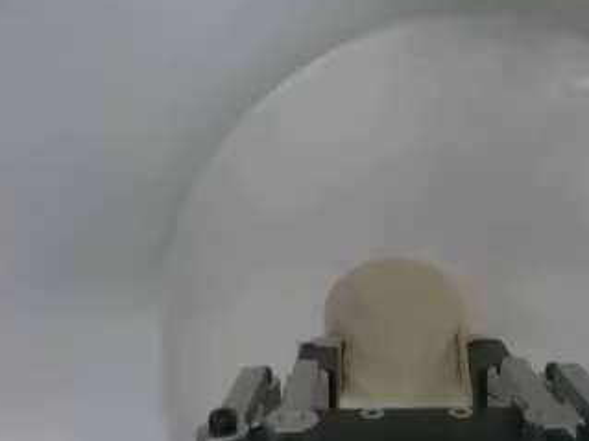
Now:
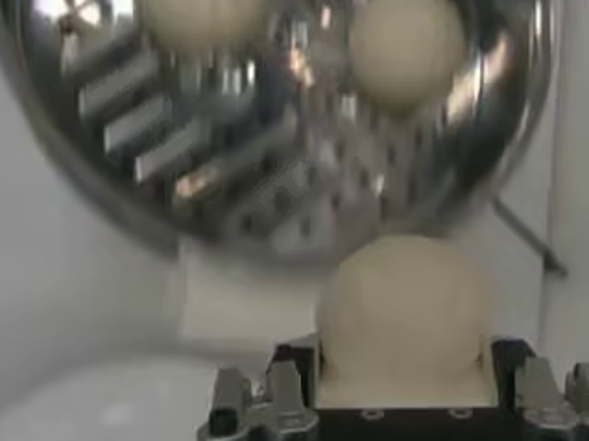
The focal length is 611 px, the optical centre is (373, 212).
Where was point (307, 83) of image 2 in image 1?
out of view
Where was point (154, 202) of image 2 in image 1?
out of view
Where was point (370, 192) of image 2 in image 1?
out of view
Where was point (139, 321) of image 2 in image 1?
out of view
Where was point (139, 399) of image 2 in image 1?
[462, 94]
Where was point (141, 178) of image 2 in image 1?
out of view
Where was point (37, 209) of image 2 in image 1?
out of view
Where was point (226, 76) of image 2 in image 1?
out of view
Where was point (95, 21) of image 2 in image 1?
out of view
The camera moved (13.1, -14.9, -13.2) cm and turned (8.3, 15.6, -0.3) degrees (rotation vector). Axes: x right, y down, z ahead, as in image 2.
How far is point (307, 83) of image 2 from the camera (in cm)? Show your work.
Same point in image 1: out of view, so can't triangulate
Depth ≈ 37.5 cm
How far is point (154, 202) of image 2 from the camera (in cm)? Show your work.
Same point in image 1: out of view, so can't triangulate
Depth ≈ 33.3 cm
